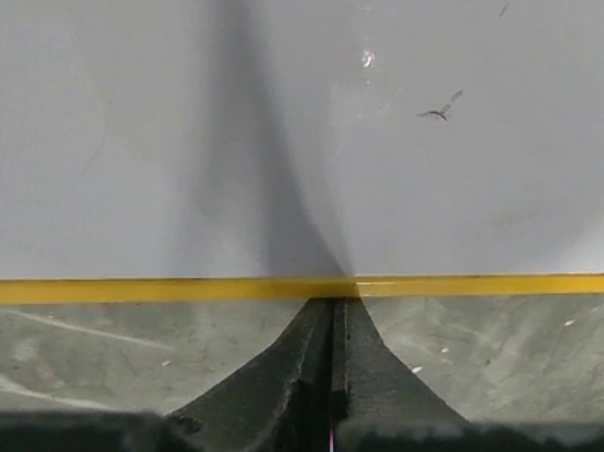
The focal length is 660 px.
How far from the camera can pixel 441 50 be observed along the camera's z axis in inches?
4.05

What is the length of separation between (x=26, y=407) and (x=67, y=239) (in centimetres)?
6.3

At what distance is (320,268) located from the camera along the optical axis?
0.462ft

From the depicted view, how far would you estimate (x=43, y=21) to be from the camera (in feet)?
0.301

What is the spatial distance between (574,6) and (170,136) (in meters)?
0.068

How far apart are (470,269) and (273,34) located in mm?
77

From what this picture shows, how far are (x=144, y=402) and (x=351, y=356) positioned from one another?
0.089 meters

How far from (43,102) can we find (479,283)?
10.1cm

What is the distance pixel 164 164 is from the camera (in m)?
0.114

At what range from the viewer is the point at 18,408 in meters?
0.164

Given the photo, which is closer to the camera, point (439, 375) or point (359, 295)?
point (359, 295)

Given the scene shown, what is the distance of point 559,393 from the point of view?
0.209 m

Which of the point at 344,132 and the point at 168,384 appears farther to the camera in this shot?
the point at 168,384

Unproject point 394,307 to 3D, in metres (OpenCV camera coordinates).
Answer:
(0.023, 0.020, 0.157)

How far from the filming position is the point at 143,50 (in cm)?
9.7

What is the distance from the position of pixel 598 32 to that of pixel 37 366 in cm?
13.5

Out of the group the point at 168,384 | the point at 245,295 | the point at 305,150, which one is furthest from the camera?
the point at 168,384

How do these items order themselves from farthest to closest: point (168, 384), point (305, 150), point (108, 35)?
point (168, 384) > point (305, 150) > point (108, 35)

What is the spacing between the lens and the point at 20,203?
0.116m

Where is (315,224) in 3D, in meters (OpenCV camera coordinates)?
(0.003, 0.000, 0.130)

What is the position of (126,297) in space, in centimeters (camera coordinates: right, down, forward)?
(-3.6, 1.5, 13.9)

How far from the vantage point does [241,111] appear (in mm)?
107
